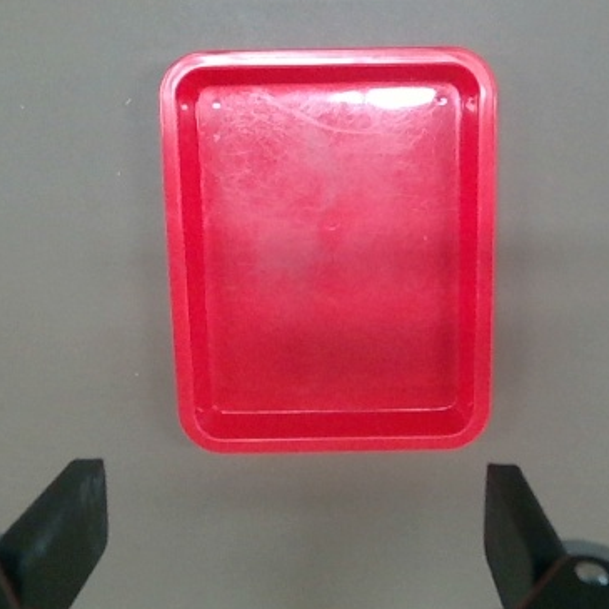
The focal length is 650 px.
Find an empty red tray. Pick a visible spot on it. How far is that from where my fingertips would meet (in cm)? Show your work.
Where the fingertips would meet: at (302, 478), depth ≈ 16.4 cm
Empty red tray: at (181, 257), depth ≈ 52.3 cm
Forward = object depth − fingertip depth = 52.3 − 16.4 = 35.9 cm
Right of the fingertips ≈ -12.2 cm
Down from the fingertips ≈ -4.8 cm
Total distance = √(forward² + right² + down²) = √(35.9² + (-12.2)² + (-4.8)²) = 38.2 cm
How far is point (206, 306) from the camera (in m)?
0.558
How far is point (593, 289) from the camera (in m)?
0.559
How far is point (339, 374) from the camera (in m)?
0.569
